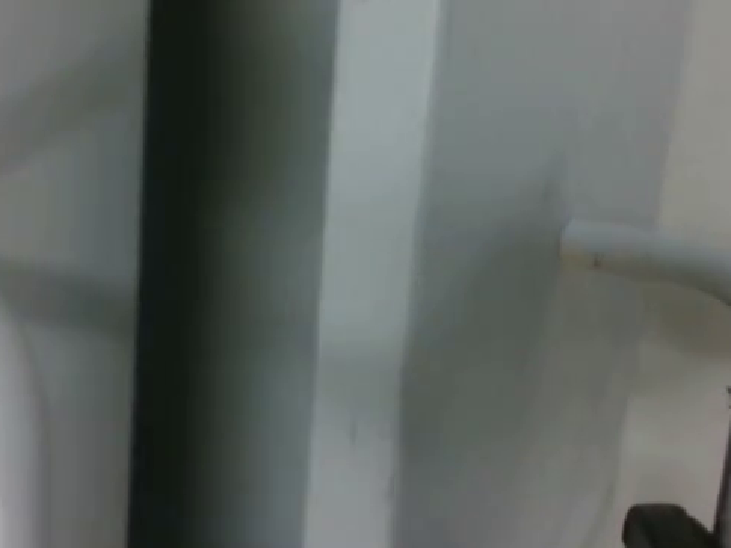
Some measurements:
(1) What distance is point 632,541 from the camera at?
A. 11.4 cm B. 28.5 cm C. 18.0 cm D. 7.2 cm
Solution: A
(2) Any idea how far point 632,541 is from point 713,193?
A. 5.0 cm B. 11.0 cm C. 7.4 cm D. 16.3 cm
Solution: C
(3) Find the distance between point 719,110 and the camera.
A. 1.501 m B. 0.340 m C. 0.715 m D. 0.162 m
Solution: D
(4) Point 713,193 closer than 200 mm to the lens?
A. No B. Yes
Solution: B
